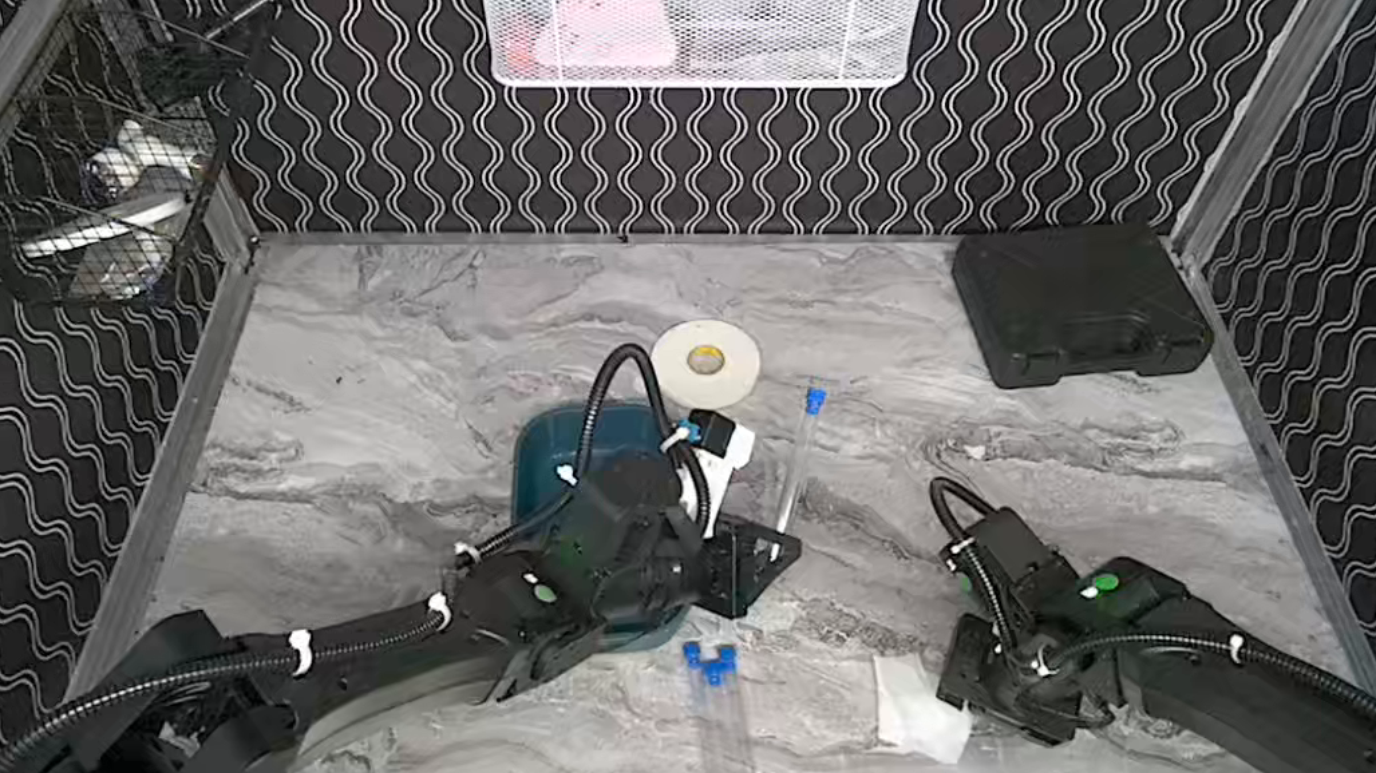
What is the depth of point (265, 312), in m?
1.165
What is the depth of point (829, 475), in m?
1.030
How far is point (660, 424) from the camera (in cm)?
73.6
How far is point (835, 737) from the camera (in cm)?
85.9
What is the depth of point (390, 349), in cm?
112.7
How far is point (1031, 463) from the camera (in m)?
1.039
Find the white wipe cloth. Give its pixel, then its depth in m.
(908, 713), 0.849 m
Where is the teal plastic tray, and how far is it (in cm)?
(548, 439), 98.6 cm
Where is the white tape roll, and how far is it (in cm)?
(699, 365), 110.9 cm
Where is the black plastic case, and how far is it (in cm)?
(1050, 302), 109.8 cm
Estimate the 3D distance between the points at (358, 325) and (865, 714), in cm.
69.3
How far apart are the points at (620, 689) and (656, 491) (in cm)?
31.6
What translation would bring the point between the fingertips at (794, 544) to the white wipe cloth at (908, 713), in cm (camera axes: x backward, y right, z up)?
-4.1, 10.2, -15.2
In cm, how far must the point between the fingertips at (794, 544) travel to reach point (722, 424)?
12.9
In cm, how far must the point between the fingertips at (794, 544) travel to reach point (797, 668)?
16.0
